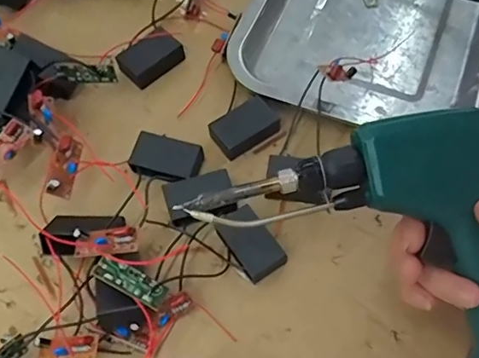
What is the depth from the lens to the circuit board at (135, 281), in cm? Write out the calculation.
Edge pixels: (97, 262), (165, 300)
True size across the line of sight ≈ 4.7 cm
Size in pixels = sqrt((165 - 97)^2 + (300 - 262)^2) = 78 px
Focal length ≈ 470 px
Depth = focal length * true size / size in pixels = 470 * 4.7 / 78 = 28.3 cm
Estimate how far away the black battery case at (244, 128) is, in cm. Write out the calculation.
Edge pixels: (217, 145), (274, 109)
True size across the line of sight ≈ 5.3 cm
Size in pixels = sqrt((274 - 217)^2 + (145 - 109)^2) = 67 px
Depth = focal length * true size / size in pixels = 470 * 5.3 / 67 = 37.2 cm
